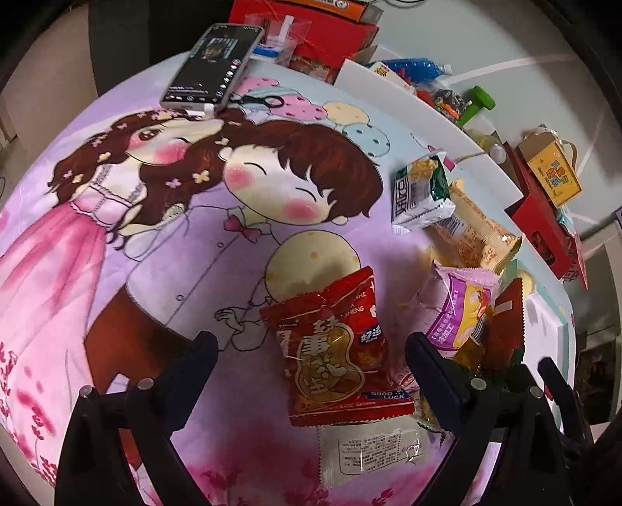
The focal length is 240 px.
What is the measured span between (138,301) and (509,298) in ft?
0.882

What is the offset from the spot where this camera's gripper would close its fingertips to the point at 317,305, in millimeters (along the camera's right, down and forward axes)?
(5, -14, 1)

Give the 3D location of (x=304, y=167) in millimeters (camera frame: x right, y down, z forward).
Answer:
(-4, -87, 193)

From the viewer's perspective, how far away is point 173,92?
0.173 meters

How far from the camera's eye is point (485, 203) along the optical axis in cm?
29.6

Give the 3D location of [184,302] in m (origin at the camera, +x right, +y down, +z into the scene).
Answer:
(-0.079, 0.021, 0.134)

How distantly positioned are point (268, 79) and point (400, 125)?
19.6cm

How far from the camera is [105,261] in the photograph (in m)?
0.123

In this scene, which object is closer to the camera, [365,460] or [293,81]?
[365,460]

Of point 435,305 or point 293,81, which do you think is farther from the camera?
point 293,81

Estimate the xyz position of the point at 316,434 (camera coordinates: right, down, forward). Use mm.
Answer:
(4, 108, 129)

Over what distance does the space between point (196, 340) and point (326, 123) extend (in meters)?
0.246

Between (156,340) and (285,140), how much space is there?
0.195 meters

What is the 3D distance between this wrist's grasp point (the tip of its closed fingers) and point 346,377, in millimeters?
35

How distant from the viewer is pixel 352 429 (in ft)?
0.414

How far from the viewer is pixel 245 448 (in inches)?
4.45

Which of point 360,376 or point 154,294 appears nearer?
point 360,376

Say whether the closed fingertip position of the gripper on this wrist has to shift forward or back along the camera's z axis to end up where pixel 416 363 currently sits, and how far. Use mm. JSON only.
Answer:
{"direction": "back", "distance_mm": 38}

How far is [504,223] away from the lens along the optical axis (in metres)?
0.304

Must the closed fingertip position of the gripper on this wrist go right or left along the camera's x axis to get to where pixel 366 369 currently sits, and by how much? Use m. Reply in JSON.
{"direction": "right", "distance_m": 0.029}

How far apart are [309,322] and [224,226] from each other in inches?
3.44

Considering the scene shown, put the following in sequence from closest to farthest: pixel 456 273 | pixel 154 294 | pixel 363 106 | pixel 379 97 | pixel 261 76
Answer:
pixel 456 273 → pixel 154 294 → pixel 261 76 → pixel 363 106 → pixel 379 97

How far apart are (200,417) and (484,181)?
1.681 feet

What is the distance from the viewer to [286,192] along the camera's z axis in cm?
17.8

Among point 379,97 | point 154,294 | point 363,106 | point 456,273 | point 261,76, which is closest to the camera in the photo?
point 456,273

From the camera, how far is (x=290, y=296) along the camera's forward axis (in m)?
0.153

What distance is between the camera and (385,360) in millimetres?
119
